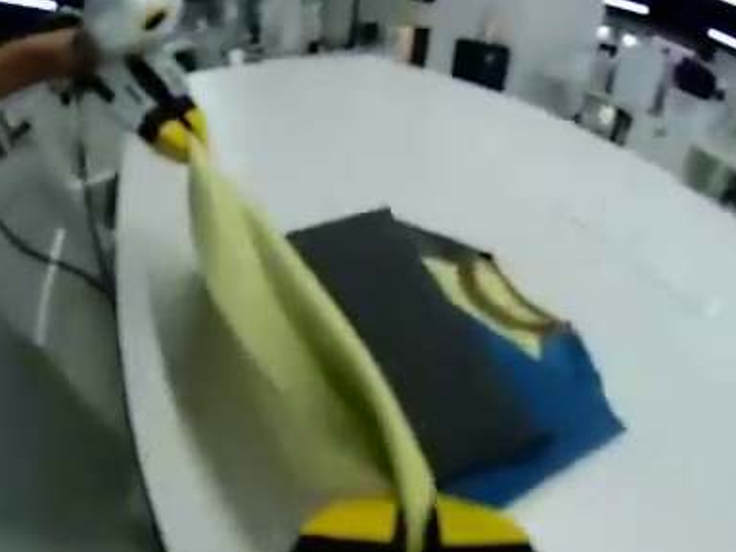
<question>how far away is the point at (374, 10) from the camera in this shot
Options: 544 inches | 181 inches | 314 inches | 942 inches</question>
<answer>181 inches</answer>
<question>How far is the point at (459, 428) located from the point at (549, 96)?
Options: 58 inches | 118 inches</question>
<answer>118 inches</answer>
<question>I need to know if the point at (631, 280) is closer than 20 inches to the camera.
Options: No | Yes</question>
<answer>Yes</answer>
